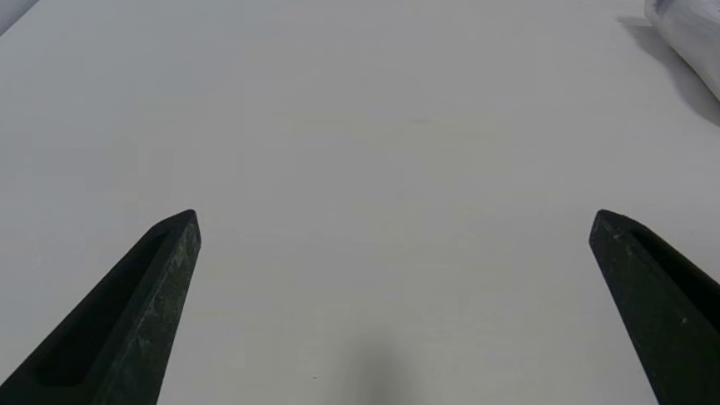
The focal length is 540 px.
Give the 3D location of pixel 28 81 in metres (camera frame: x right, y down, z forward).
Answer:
(-0.203, -0.074, 0.328)

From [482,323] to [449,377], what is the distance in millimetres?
30

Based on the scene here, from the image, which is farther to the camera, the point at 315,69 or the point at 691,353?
the point at 315,69

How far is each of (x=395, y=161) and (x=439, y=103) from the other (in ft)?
0.225

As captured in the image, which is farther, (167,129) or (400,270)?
(167,129)

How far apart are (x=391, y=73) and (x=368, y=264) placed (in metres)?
0.170

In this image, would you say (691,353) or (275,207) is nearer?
(691,353)

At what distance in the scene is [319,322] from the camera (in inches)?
8.28

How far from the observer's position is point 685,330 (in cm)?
8.9

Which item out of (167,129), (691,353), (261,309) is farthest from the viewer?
(167,129)

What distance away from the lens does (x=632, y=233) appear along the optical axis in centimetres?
11.1

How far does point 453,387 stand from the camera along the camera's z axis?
0.631 feet

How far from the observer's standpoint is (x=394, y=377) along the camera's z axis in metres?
0.194

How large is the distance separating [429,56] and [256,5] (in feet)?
0.485

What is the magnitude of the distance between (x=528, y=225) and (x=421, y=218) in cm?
5.2

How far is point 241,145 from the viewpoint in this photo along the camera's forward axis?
0.292 metres

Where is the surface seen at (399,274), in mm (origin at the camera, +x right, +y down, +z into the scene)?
(17, 31, 231)

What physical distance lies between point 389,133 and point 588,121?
0.124 m

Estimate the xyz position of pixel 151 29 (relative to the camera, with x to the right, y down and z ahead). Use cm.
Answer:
(-15.0, -12.4, 38.9)

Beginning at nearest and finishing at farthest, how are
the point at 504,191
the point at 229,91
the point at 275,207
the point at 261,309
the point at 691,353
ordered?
the point at 691,353 < the point at 261,309 < the point at 275,207 < the point at 504,191 < the point at 229,91

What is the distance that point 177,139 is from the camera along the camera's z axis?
293 mm

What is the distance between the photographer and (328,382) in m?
0.191

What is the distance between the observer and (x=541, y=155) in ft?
0.995
